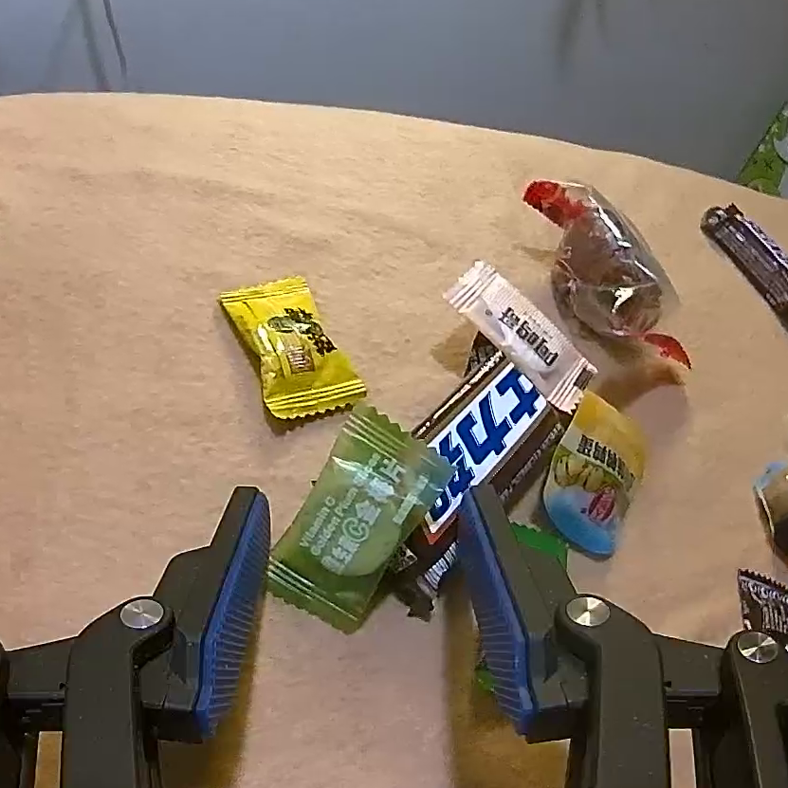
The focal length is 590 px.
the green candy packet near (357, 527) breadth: 2.2 cm
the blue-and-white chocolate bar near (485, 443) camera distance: 13.4 cm
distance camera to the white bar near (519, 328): 16.2 cm
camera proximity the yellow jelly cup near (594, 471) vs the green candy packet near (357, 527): The green candy packet
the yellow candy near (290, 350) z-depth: 15.0 cm
